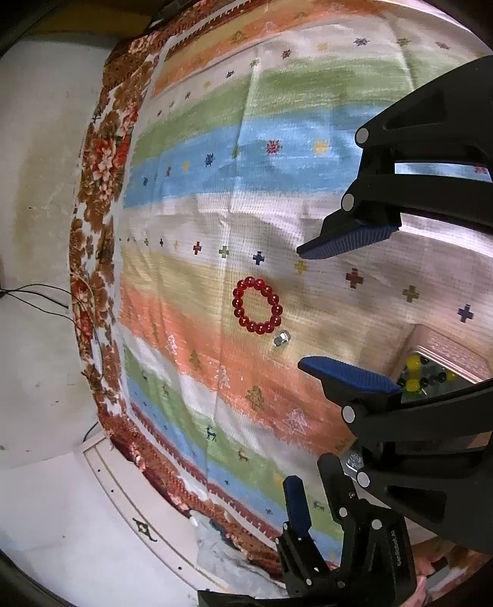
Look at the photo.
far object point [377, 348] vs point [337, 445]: point [337, 445]
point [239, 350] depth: 323 mm
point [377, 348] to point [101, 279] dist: 780 mm
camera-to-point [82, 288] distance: 744 mm
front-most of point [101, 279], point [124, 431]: point [101, 279]
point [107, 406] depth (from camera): 839 mm
